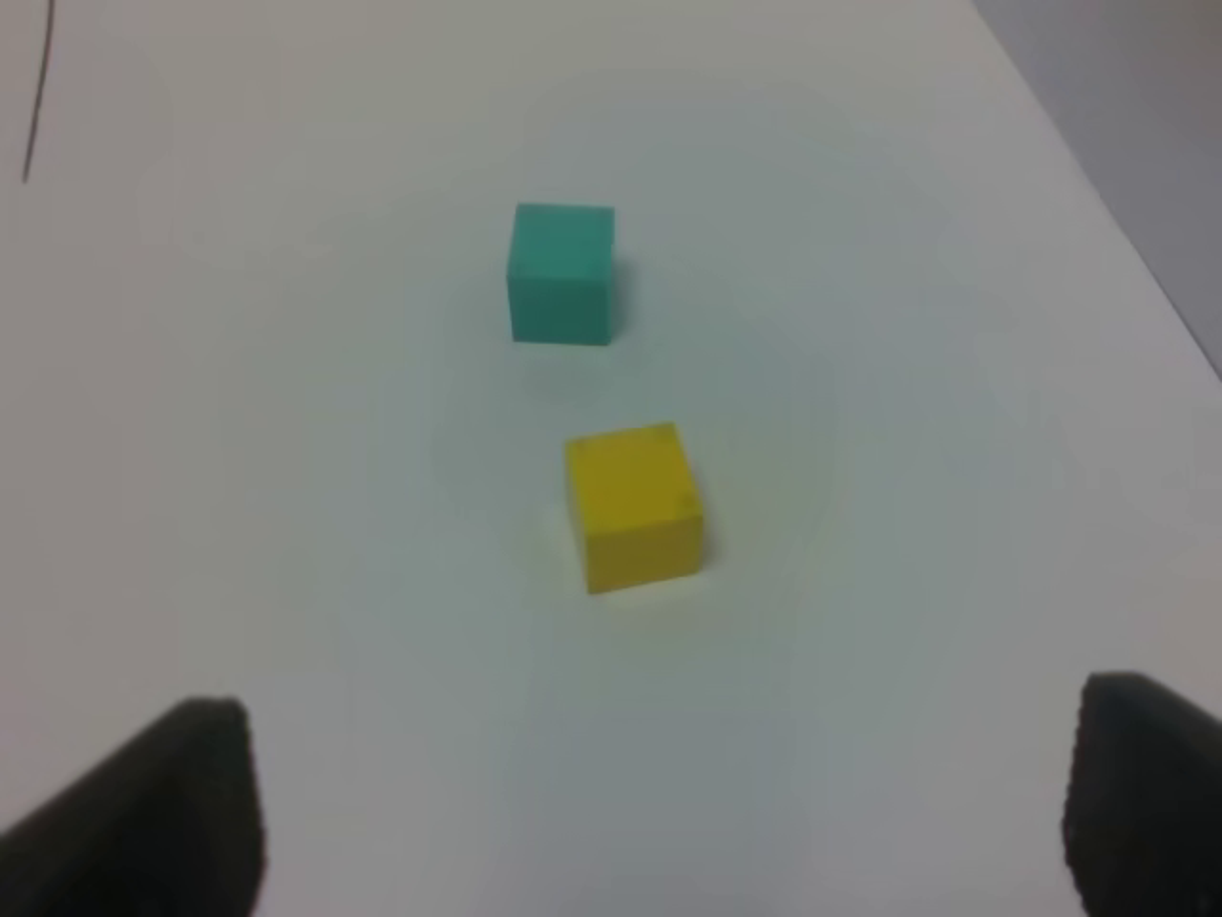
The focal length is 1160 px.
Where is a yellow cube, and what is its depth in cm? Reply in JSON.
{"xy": [634, 507], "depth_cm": 39.6}
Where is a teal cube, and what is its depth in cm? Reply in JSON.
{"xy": [562, 272], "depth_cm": 47.1}
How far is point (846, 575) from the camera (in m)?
0.424
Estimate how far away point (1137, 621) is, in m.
0.413
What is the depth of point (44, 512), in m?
0.437
